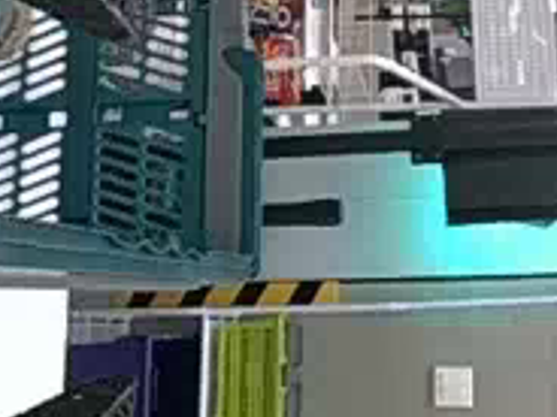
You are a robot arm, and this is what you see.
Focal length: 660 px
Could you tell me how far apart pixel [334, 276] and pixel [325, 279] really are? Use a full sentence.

Going straight from pixel [334, 276] to pixel [325, 279] covers 0.1 feet.

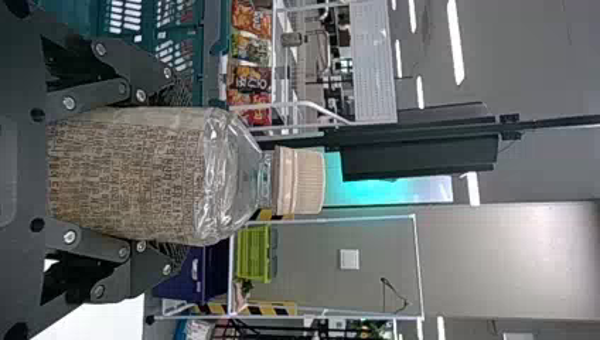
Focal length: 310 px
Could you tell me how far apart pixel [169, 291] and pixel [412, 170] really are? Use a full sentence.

Going straight from pixel [169, 291] to pixel [412, 170] covers 4.7 feet.

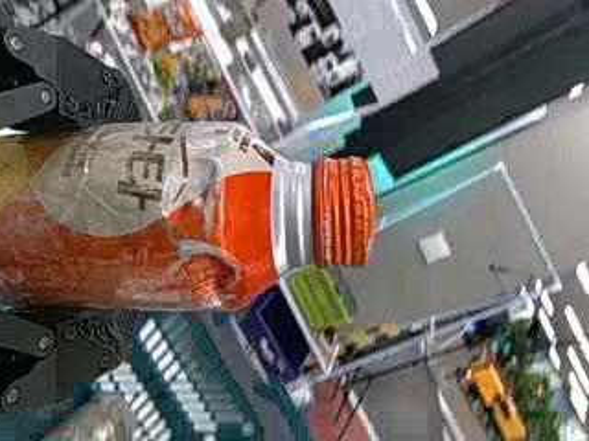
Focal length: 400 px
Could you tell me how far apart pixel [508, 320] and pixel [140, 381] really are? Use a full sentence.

Going straight from pixel [508, 320] to pixel [140, 381] covers 19.9 feet.

